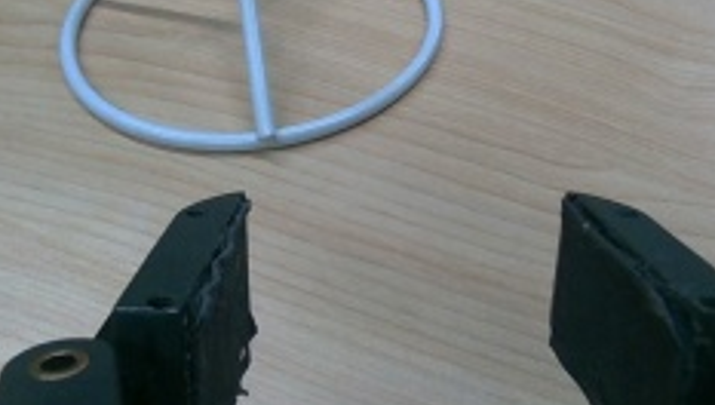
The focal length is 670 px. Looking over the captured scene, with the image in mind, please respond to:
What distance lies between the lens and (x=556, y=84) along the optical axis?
0.218 metres

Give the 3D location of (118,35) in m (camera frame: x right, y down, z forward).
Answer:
(-0.086, -0.060, 0.238)

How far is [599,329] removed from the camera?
0.087m

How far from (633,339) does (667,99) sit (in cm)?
15.6

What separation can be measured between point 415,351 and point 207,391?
90 mm

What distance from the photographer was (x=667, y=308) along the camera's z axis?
7.3 centimetres

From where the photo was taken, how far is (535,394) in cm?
15.1

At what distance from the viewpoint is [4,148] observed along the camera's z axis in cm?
20.2

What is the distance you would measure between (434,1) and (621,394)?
0.185 meters

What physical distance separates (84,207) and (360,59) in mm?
101

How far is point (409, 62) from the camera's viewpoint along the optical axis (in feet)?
0.742

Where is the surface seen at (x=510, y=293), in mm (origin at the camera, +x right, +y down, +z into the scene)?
(38, 23, 168)

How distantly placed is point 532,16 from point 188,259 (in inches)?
7.73

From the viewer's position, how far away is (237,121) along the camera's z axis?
0.209m

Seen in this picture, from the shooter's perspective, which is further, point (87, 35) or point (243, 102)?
point (87, 35)

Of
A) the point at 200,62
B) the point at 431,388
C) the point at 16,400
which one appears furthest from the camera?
the point at 200,62

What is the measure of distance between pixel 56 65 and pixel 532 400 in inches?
7.36

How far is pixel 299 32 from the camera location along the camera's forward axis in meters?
0.238

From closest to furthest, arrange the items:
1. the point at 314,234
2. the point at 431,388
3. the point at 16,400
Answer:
the point at 16,400 < the point at 431,388 < the point at 314,234

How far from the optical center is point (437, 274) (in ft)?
0.562

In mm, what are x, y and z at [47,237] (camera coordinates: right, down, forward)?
(-85, 10, 180)

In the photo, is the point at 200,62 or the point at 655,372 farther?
the point at 200,62

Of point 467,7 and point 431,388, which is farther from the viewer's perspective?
point 467,7
